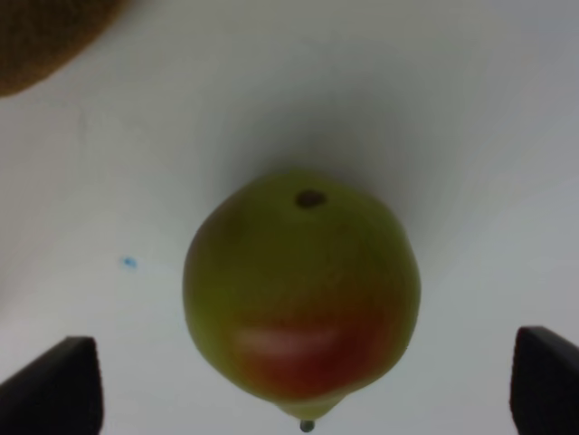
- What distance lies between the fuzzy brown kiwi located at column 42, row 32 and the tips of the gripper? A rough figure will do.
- 0.10 m
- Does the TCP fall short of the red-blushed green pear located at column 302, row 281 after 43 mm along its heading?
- nope
